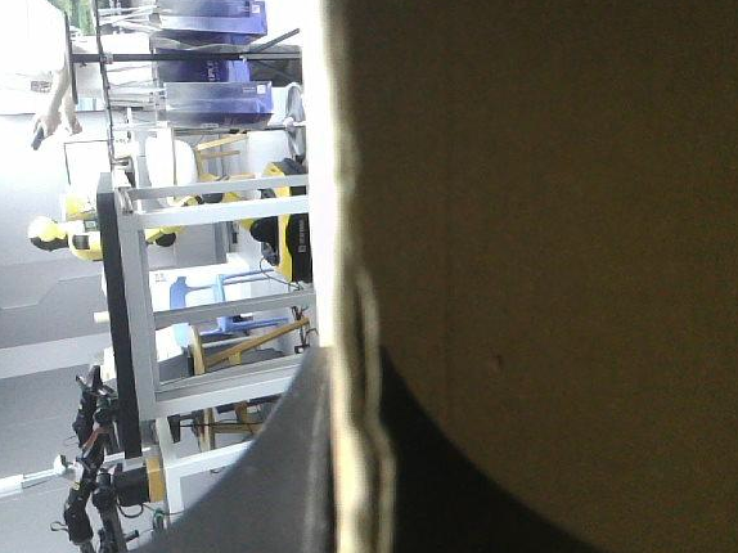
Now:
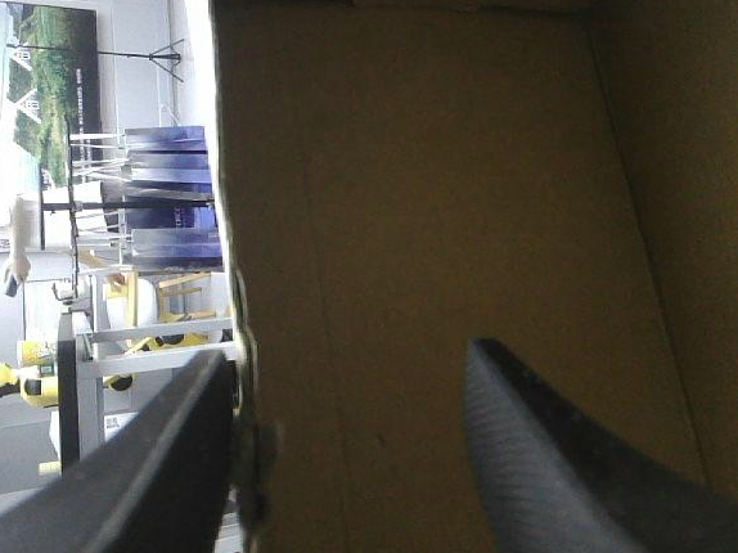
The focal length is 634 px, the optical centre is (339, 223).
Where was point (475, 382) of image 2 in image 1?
on the gripper
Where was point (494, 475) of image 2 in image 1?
on the gripper
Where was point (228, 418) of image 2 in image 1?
on the gripper
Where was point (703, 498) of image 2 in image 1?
on the gripper
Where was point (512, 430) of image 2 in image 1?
on the gripper
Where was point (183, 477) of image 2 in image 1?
on the gripper
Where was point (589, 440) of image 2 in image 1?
on the gripper
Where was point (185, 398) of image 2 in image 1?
on the gripper
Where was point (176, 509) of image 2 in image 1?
on the gripper
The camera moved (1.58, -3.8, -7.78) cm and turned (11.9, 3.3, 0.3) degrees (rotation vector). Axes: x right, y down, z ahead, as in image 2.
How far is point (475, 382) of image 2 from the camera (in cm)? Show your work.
In image 1: it moves with the camera, so can't triangulate
Depth ~ 10.8 cm
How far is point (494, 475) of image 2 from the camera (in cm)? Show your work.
In image 1: it moves with the camera, so can't triangulate
Depth ~ 10.1 cm
